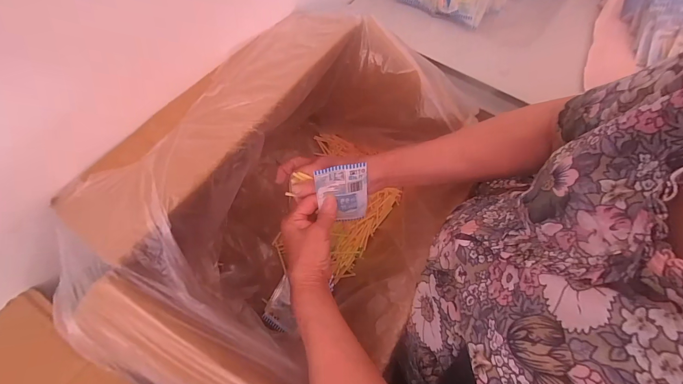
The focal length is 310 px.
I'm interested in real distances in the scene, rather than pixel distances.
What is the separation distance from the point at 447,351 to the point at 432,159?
211 millimetres

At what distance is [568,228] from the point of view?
218mm

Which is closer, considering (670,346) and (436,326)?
(670,346)

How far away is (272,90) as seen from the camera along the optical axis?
330 millimetres

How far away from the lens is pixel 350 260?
0.55 m

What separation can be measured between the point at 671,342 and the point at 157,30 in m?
0.63

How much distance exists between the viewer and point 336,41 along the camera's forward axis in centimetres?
37.4

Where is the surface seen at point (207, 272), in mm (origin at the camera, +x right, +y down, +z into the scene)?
(-159, 96, 365)

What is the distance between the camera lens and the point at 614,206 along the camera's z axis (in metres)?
0.20

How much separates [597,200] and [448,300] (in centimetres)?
14.8

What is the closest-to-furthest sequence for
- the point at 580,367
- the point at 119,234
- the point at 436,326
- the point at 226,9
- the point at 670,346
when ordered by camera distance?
the point at 670,346 → the point at 580,367 → the point at 119,234 → the point at 436,326 → the point at 226,9

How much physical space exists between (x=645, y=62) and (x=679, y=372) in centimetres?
61.4

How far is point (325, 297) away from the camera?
33.4 cm

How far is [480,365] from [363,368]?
11.2cm

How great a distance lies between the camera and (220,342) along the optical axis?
0.27 m

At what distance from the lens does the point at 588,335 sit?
165 millimetres

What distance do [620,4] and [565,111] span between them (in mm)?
477

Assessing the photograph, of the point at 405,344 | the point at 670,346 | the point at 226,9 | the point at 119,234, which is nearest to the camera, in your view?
the point at 670,346

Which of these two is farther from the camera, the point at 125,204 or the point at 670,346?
the point at 125,204

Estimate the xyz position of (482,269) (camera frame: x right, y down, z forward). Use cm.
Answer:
(12.3, 6.7, 26.7)

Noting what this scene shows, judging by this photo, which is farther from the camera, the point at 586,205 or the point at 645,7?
the point at 645,7

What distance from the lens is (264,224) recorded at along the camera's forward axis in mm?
553

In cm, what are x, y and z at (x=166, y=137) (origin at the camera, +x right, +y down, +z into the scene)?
(-17.7, -5.5, 31.0)
